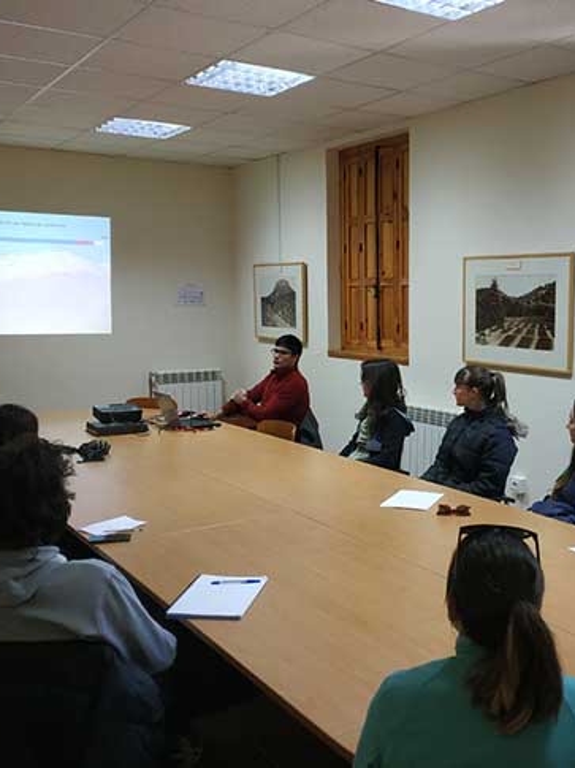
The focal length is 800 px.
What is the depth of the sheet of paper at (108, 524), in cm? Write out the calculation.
Endpoints: (79, 529), (145, 522)
True size ≈ 23.6 cm
Apparent size = √((145 − 79)² + (529 − 522)²) = 66 px
Distance = focal length × true size ÷ apparent size = 800 × 23.6 ÷ 66 = 286.1 cm
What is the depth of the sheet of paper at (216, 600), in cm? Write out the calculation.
Endpoints: (166, 613), (267, 577)
True size ≈ 28.9 cm
Apparent size = √((267 − 166)² + (613 − 577)²) = 107 px
Distance = focal length × true size ÷ apparent size = 800 × 28.9 ÷ 107 = 216.1 cm
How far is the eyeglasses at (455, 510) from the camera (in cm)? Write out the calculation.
Endpoints: (436, 509), (471, 511)
True size ≈ 13.0 cm
Apparent size = √((471 − 436)² + (511 − 509)²) = 35 px
Distance = focal length × true size ÷ apparent size = 800 × 13.0 ÷ 35 = 297.1 cm
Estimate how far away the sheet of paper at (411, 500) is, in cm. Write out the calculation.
Endpoints: (379, 505), (442, 495)
True size ≈ 25.5 cm
Apparent size = √((442 − 379)² + (505 − 495)²) = 64 px
Distance = focal length × true size ÷ apparent size = 800 × 25.5 ÷ 64 = 318.8 cm
